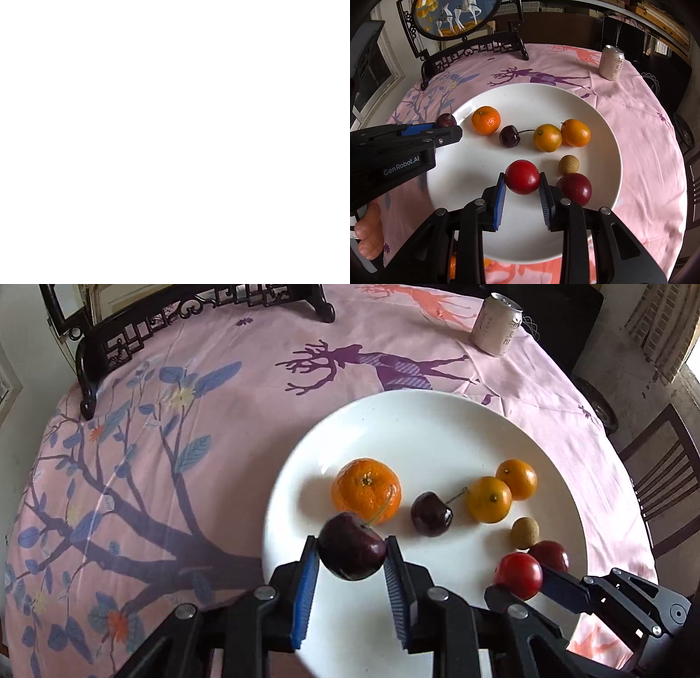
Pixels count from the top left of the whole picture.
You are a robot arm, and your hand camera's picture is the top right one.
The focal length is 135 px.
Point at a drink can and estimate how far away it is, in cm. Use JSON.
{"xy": [612, 62], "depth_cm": 23.5}
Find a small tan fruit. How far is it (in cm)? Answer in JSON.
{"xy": [568, 164], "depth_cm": 14.4}
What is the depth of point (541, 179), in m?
0.106
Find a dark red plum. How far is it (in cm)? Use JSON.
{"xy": [575, 188], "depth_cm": 11.7}
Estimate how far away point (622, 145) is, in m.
0.173
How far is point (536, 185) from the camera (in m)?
0.105
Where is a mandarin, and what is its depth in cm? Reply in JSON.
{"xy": [486, 120], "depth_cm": 17.8}
